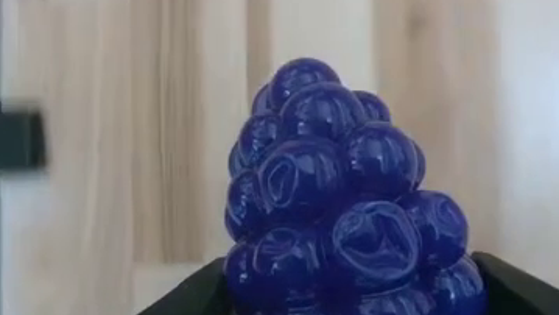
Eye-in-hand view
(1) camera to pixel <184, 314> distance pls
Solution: About 7.6 cm.
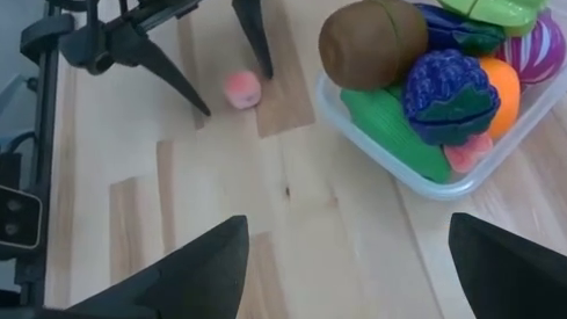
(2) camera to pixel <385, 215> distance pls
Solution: About 25.4 cm.
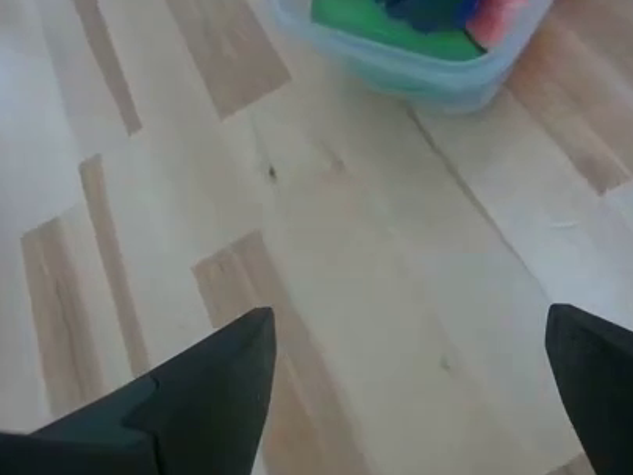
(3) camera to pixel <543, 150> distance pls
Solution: About 22.2 cm.
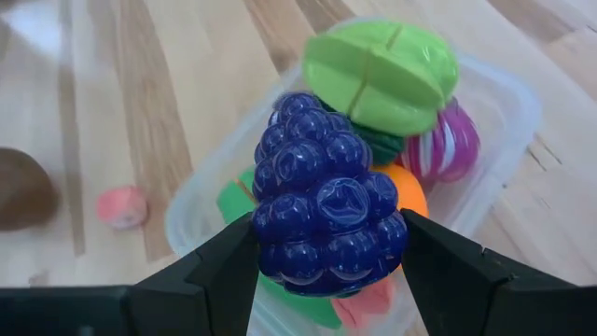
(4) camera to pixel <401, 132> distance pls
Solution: About 13.1 cm.
